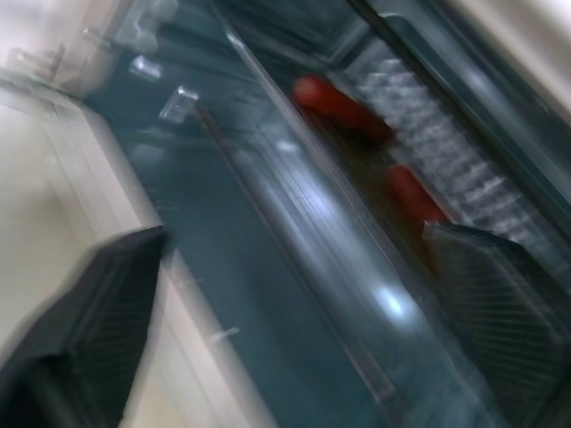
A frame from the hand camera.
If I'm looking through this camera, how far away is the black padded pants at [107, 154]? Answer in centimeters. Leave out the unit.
Not found.

